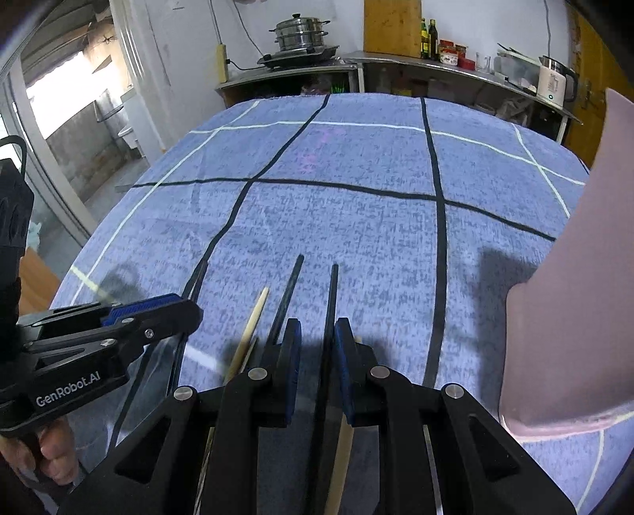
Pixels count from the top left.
Q: Estimate the distance from the camera to the spot at (171, 252). Use meters. Reply in plain English.
A: Close to 0.181 m.
Q: I want to know how far the spot at (279, 463) is from the camera. Use meters. Reply in plain English.
A: 0.088 m, roughly.
Q: How far do you reckon the spot at (171, 252) is from the spot at (250, 146)? Use meters. Reply in plain English.
A: ~0.174 m
